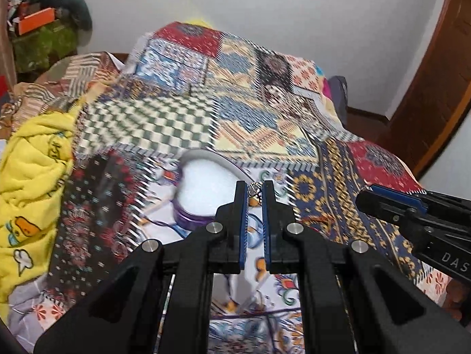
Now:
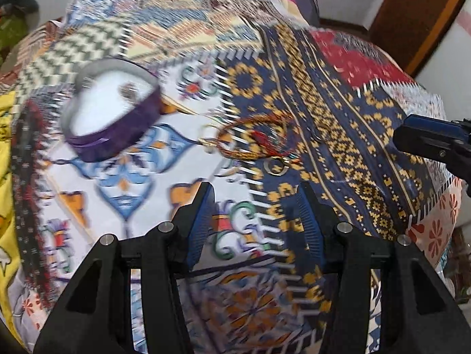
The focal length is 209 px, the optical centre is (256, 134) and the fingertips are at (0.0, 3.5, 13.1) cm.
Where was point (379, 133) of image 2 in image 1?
[389, 233]
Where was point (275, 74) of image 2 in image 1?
[324, 185]
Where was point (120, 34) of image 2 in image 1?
[209, 124]
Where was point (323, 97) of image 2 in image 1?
[354, 204]
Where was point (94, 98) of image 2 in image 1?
[196, 182]
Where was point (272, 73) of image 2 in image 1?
[322, 184]
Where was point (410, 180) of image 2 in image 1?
[406, 263]
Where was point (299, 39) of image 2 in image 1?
[342, 156]
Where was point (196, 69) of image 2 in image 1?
[272, 174]
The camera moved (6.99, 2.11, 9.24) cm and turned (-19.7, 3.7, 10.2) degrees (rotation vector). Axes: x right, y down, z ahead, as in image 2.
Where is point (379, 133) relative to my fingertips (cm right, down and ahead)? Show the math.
Same point in image 1: (389, 233)
Lens distortion: too large to triangulate
Estimated depth ≈ 18.4 cm
Right of the camera ≈ 12.5 cm
Down from the camera ≈ -0.1 cm
Offset = (right, down, depth) - fingertips = (12.5, -0.1, 18.4) - (0.0, 3.5, 13.1) = (12.5, -3.6, 5.3) cm
Between the fingers? no
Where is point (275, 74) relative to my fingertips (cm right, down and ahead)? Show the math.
Same point in image 1: (324, 185)
Lens distortion: too large to triangulate
Estimated depth ≈ 24.2 cm
Right of the camera ≈ 2.3 cm
Down from the camera ≈ -7.2 cm
Offset = (right, down, depth) - fingertips = (2.3, -7.2, 24.2) - (0.0, 3.5, 13.1) = (2.3, -10.7, 11.1) cm
Between the fingers? no
